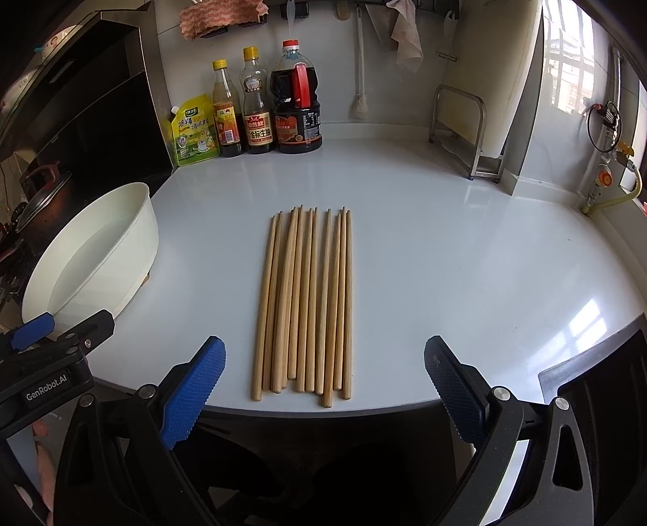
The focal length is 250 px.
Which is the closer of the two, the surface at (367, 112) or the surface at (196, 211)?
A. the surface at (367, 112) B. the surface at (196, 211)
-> B.
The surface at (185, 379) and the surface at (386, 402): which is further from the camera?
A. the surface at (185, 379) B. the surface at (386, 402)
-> B.
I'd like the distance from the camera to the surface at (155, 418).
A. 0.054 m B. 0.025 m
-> A.
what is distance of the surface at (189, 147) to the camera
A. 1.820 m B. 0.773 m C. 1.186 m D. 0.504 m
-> D.
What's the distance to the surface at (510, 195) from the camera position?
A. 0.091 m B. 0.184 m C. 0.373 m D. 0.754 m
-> C.
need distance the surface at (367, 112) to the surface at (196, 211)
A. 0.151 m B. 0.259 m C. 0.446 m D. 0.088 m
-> C.
